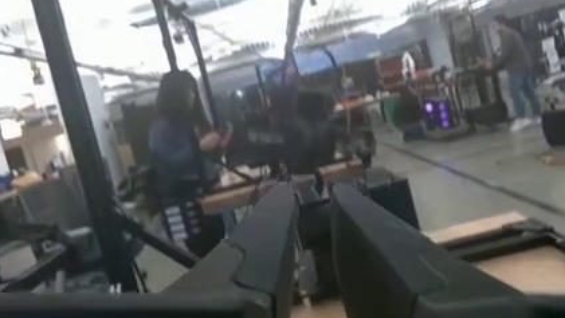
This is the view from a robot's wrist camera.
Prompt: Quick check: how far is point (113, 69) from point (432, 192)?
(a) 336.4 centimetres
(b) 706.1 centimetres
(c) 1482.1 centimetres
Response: a

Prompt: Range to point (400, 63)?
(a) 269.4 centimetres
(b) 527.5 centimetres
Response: b

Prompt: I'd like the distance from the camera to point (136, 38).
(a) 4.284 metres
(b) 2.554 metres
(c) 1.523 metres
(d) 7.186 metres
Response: a

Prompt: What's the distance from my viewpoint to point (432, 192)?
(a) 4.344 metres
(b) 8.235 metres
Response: a

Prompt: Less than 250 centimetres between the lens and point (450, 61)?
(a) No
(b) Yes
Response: a

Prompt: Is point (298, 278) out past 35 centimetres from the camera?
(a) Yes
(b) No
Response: a

